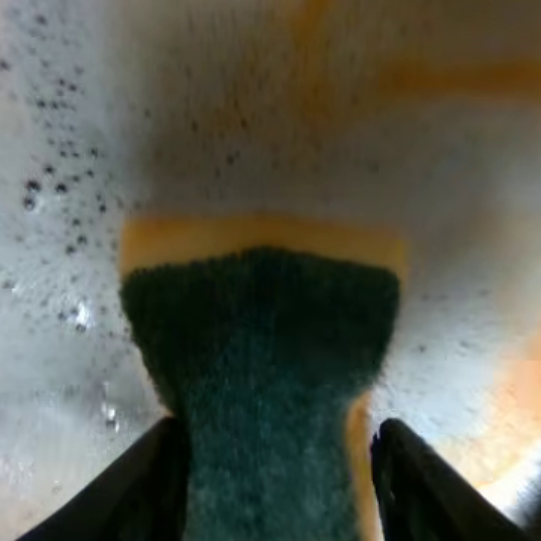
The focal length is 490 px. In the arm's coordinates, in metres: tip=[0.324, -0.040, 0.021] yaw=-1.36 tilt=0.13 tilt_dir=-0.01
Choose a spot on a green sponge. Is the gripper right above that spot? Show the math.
Green sponge: at (263, 377)
Where the gripper would land: (273, 402)
Offset right in the picture ≈ -0.003 m
Offset up in the picture ≈ 0.007 m
Picture right, in the arm's axes = (cos(yaw), sin(yaw)) = (cos(-1.36), sin(-1.36)) = (0.209, -0.978)
Picture up, in the arm's axes = (-sin(yaw), cos(yaw)) = (0.978, 0.209)
Move = offset right × picture right + offset up × picture up = -0.003 × (0.209, -0.978) + 0.007 × (0.978, 0.209) = (0.006, 0.004) m
Goal = tip + move = (0.324, -0.040) + (0.006, 0.004) = (0.330, -0.036) m
Length of the move = √(0.006² + 0.004²) = 0.007 m
Lined up (within 0.02 m)? 0.007 < 0.02, so yes
